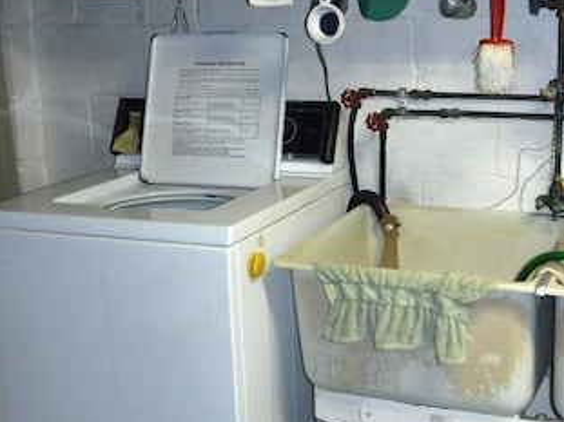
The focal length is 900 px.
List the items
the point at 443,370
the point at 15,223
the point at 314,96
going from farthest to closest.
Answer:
the point at 314,96 > the point at 15,223 > the point at 443,370

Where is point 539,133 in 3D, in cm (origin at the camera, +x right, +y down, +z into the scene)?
(60, -18, 206)

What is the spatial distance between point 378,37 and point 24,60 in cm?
107

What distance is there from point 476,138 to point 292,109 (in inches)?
18.3

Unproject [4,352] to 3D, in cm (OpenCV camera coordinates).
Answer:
(-61, 31, 203)

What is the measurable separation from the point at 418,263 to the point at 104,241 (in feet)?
2.57

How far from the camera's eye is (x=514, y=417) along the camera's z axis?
5.50 ft

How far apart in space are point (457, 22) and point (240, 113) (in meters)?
0.58

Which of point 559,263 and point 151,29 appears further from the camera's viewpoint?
point 151,29

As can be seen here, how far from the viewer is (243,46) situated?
89.9 inches

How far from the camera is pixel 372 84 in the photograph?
7.32 ft

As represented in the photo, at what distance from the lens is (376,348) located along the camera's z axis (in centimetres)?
167

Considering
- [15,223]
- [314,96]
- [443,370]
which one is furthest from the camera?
[314,96]

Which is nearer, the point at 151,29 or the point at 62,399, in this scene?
the point at 62,399

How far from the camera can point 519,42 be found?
2039 millimetres

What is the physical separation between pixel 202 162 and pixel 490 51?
79cm

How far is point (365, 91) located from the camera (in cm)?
221

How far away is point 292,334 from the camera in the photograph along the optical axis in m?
1.99

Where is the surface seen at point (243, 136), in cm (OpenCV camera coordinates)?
(-9, -19, 226)

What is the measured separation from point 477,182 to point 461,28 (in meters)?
0.37

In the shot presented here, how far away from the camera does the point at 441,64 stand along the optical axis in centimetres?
215

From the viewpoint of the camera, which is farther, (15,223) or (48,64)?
(48,64)

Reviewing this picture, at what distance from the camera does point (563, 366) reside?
1.56 metres
